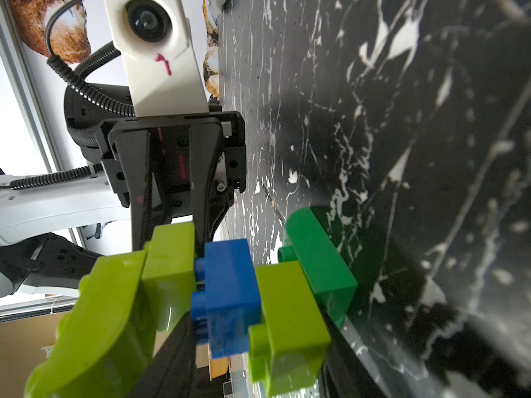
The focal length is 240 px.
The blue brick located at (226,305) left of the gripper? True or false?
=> true
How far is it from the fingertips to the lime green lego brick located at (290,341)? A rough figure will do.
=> about 35 millimeters
